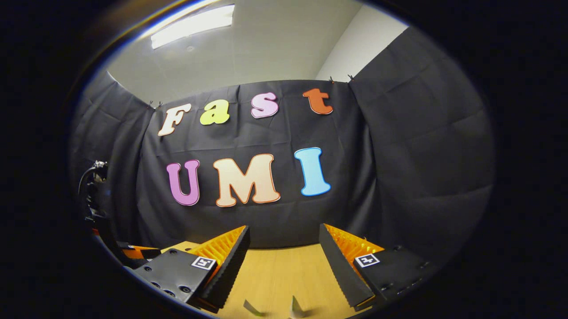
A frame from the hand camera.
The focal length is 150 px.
**Question:** What's the depth to the spot at (330, 81)? A rough figure will do.
**Answer:** 1.05 m

**Question:** Which object has the greater depth, the spot at (304, 204) or the spot at (341, 75)?
**Answer:** The spot at (341, 75)

**Question:** At what distance from the camera does the spot at (372, 238) appear? A rough figure will do.
**Answer:** 0.74 m

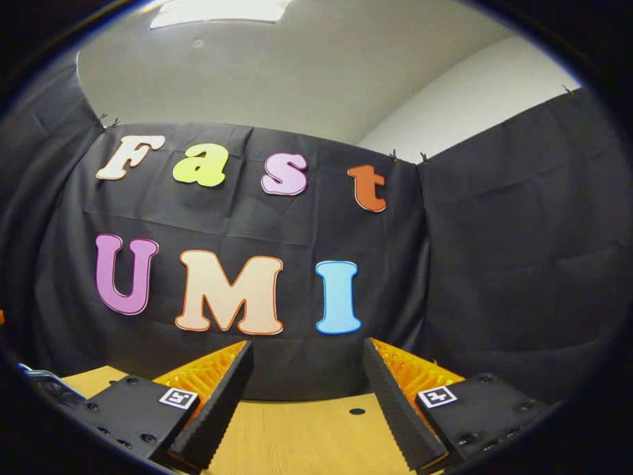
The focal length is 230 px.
**Question:** What's the depth to the spot at (231, 116)? A rough figure will do.
**Answer:** 2.06 m

**Question:** Which object has the greater depth, the spot at (452, 303) or the spot at (338, 81)?
**Answer:** The spot at (338, 81)

**Question:** At what distance from the camera does the spot at (305, 312) appear? A rough figure will do.
**Answer:** 0.73 m

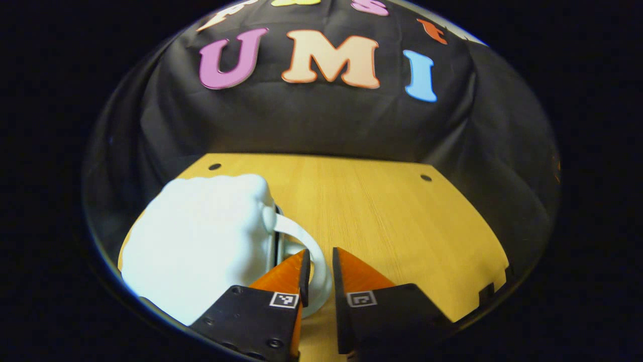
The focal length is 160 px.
**Question:** What's the depth to the spot at (374, 77)? A rough figure will do.
**Answer:** 0.47 m

**Question:** Which object has the greater depth, the spot at (248, 97) or the spot at (375, 213)?
**Answer:** The spot at (248, 97)

**Question:** At what distance from the camera does the spot at (388, 156) appear? A rough figure will do.
**Answer:** 0.67 m

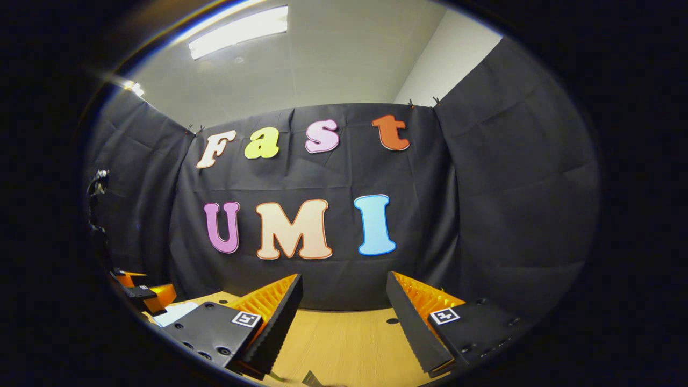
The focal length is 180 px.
**Question:** What's the depth to the spot at (331, 288)? A rough figure will do.
**Answer:** 0.68 m

**Question:** Which object has the greater depth, the spot at (297, 90) or the spot at (437, 222)?
**Answer:** The spot at (297, 90)

**Question:** At what distance from the camera does the spot at (237, 110) appear? A rough figure will do.
**Answer:** 2.03 m

